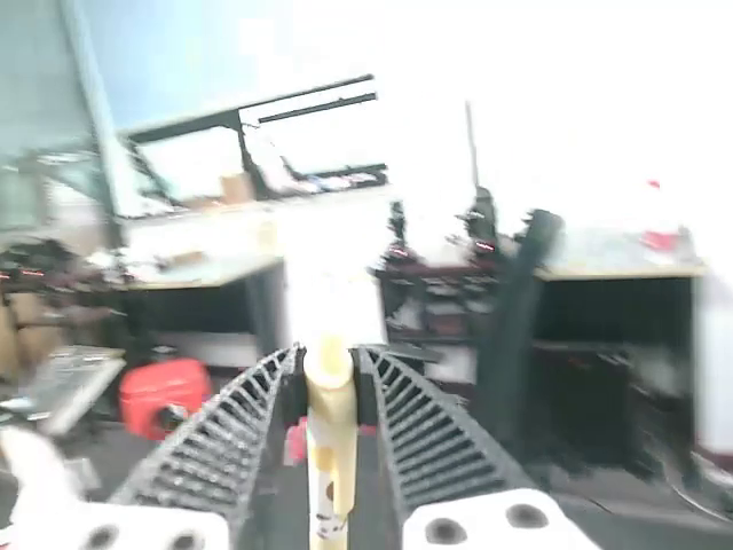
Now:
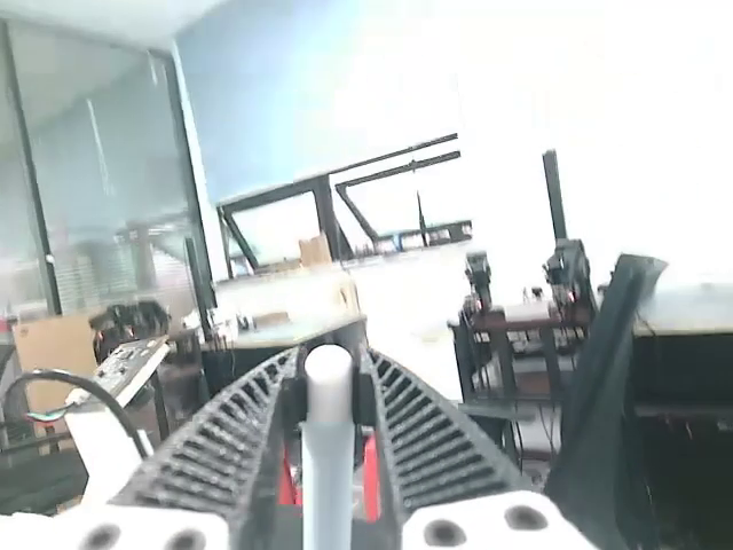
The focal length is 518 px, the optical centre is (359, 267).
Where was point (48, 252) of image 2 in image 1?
out of view
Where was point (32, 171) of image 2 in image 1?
out of view
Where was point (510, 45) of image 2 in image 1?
out of view
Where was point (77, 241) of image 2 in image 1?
out of view
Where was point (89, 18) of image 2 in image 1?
out of view
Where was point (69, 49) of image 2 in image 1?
out of view
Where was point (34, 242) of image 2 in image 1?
out of view
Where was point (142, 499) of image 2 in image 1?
on the gripper
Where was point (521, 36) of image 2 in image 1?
out of view
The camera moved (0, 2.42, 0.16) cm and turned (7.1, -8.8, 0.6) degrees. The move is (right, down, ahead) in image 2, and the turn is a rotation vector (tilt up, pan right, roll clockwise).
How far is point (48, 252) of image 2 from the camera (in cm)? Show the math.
In image 1: out of view, so can't triangulate
Estimated depth ≈ 257.5 cm
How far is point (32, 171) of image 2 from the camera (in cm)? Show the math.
In image 1: out of view, so can't triangulate
Estimated depth ≈ 255.5 cm
